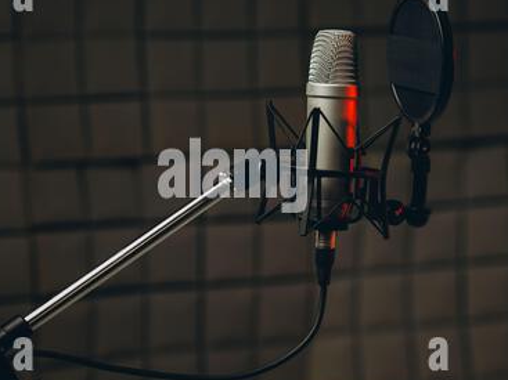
**Checking: how far is the black cable from my camera right now?**
4.6ft

**How far off is the condenser microphone from whoever took this picture?**
4.3ft

**Along the viewing direction, how far away is the metal pole?**
4.1ft

**Are the camera and the pop filter ring separated by more than 10ft?**
no

**Work out how far the condenser microphone @ x=339, y=120 is from the black cable @ x=195, y=376.**
1.1ft

